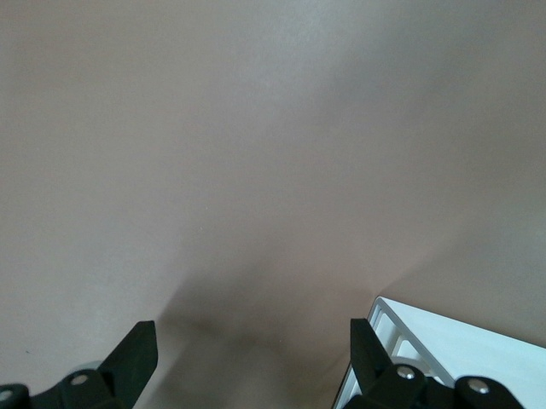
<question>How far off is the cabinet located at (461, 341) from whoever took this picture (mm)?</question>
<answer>405 mm or so.</answer>
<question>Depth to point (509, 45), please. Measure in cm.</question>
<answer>I'd say 43 cm.</answer>
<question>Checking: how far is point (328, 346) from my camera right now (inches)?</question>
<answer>That's 19 in.</answer>
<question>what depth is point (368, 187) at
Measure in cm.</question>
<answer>About 45 cm.</answer>
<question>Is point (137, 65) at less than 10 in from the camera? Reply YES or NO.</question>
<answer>NO</answer>
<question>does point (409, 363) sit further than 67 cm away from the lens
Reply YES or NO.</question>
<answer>NO</answer>
